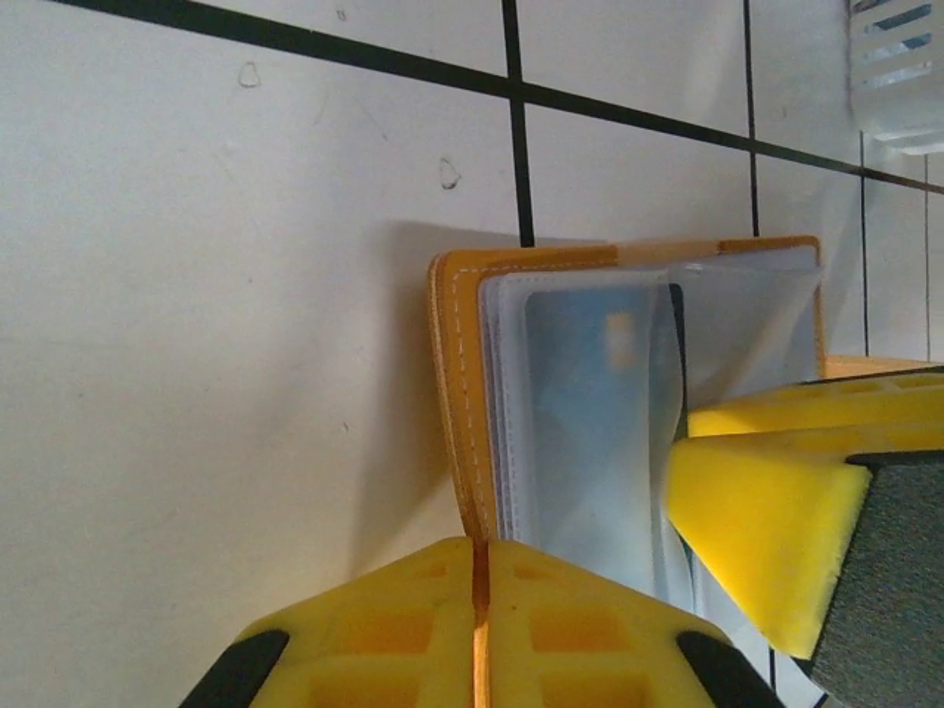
Up or down relative to the camera picture to get the arm pointing at the tan-orange wallet?

up

What is the projected distance from the fingertips to the tan-orange wallet along the approach direction? A rough figure will do. Spell it out.

nineteen millimetres

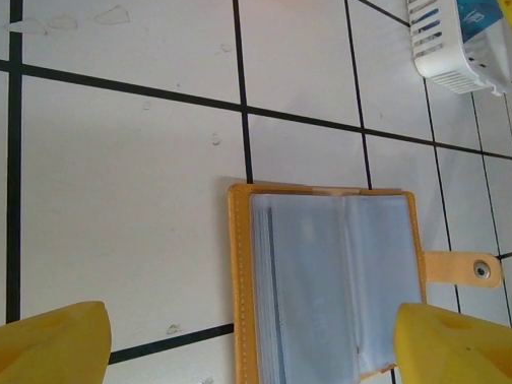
What is the projected distance from the fingertips to the wallet along the approach direction? A rough figure will do. Spell it out.

ninety-four millimetres

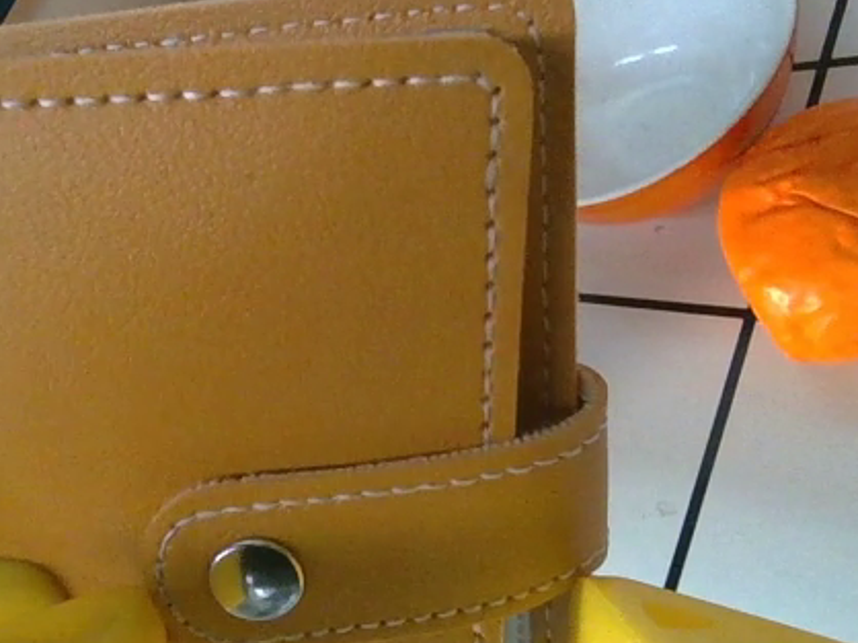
What is the projected distance from the fingertips to the white bowl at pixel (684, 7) along the approach direction? A rough figure will do. Spell it out.

two hundred forty-eight millimetres

